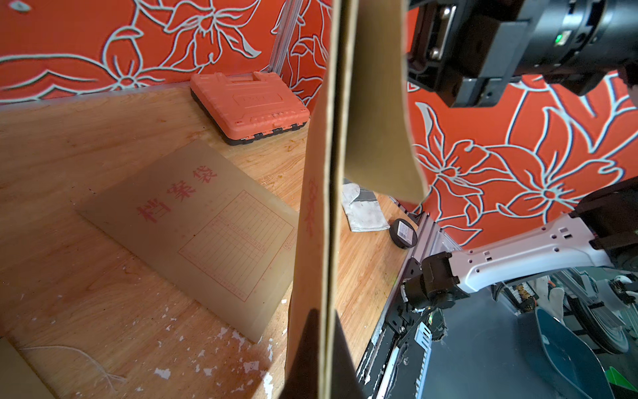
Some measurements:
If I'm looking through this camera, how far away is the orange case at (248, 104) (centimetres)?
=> ~56.8 cm
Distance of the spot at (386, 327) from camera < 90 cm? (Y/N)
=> Y
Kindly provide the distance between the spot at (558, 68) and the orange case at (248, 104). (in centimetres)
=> ~55.8 cm
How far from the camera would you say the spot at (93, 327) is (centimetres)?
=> ~28.2 cm
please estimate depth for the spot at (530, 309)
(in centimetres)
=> ~69.8 cm
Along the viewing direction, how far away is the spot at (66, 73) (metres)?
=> ~0.421 m
